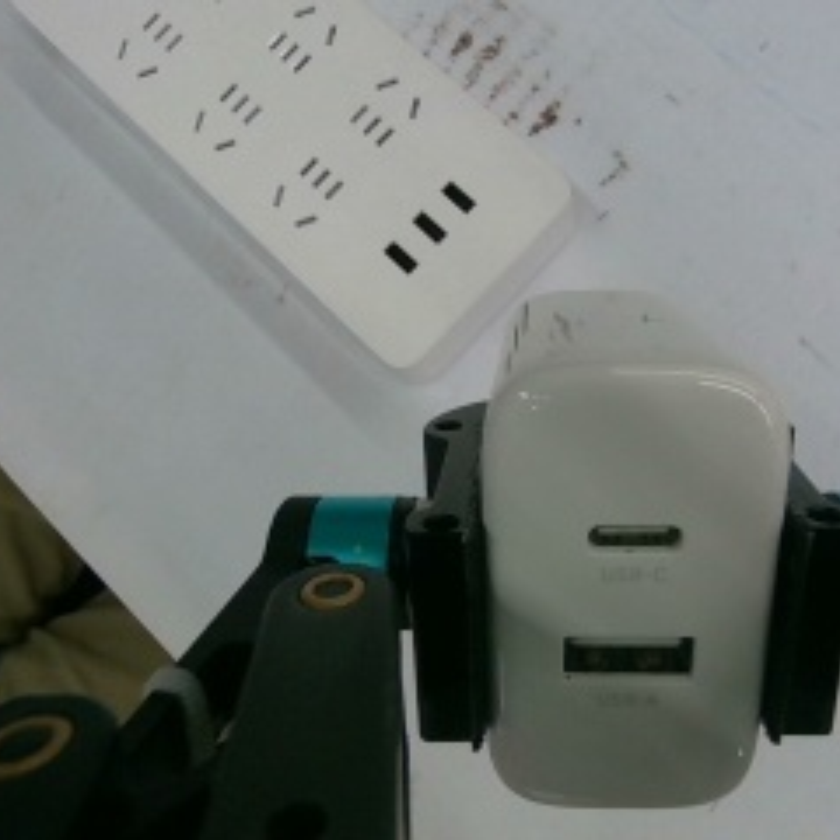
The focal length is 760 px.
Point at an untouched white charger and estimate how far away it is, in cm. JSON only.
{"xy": [638, 428], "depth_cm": 7.6}
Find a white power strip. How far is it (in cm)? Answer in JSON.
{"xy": [376, 180], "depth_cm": 25.7}
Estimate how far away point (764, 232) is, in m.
0.27
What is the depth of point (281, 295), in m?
0.29
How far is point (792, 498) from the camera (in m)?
0.09
